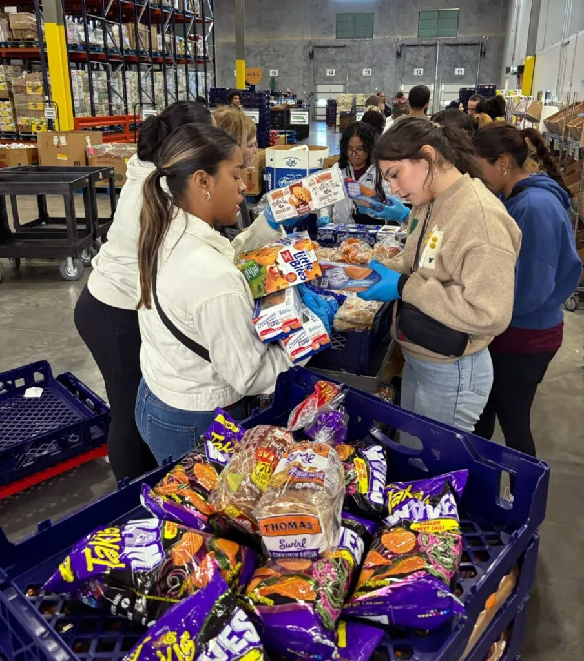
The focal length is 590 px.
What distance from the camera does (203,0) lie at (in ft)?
45.1

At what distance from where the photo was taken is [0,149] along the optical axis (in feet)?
28.0

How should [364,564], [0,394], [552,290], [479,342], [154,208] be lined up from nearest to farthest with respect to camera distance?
1. [364,564]
2. [154,208]
3. [479,342]
4. [552,290]
5. [0,394]

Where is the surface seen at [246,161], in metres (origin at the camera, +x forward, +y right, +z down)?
(2.33, -0.18, -0.66)

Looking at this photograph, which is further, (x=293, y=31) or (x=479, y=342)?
(x=293, y=31)

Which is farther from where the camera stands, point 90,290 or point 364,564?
point 90,290

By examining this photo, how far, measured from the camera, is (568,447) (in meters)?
3.20

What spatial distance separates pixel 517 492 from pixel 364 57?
25.0m

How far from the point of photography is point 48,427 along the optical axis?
2.97m

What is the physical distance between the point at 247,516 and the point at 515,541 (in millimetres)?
446

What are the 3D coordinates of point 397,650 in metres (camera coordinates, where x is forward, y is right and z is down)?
(0.83, 0.15, 0.45)

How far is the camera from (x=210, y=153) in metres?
1.40

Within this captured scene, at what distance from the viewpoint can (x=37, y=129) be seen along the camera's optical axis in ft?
31.1

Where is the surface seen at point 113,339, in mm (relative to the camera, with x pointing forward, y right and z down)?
(2115, -638, 31)

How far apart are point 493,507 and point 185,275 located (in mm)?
793

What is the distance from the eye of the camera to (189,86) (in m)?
14.7

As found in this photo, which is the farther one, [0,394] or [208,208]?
[0,394]

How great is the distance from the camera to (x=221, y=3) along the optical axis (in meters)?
23.5

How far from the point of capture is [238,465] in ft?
3.54

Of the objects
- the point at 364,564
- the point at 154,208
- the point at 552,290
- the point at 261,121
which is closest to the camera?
the point at 364,564

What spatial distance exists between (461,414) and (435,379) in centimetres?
14

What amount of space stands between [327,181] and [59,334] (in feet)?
11.4

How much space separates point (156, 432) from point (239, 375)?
39 centimetres
